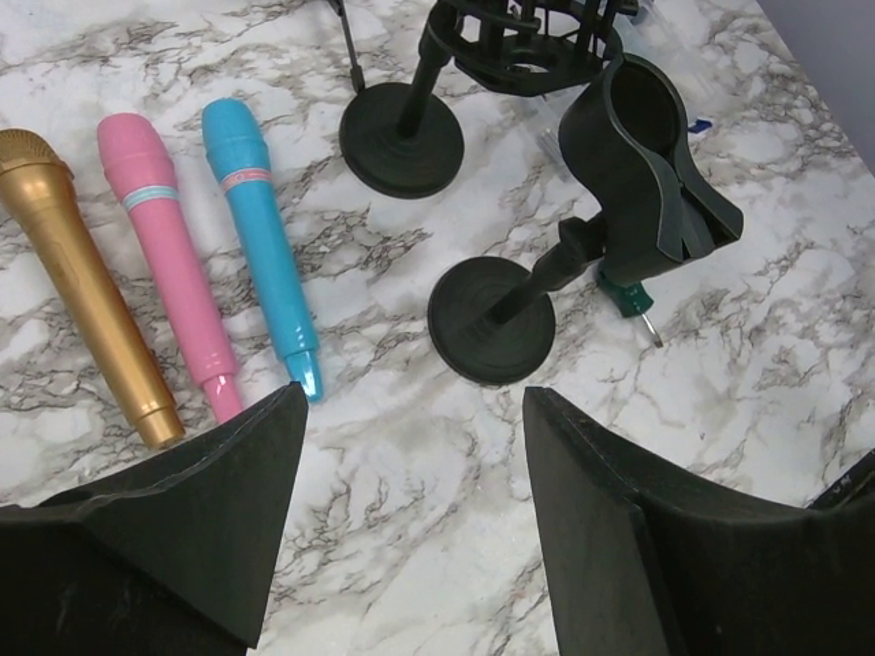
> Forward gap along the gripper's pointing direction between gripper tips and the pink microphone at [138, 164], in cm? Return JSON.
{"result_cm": 24.3}
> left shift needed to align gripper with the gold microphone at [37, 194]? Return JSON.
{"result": true}
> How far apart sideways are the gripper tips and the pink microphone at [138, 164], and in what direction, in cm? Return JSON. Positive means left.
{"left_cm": 20.2}
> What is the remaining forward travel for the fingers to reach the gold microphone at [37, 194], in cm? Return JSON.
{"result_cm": 21.1}
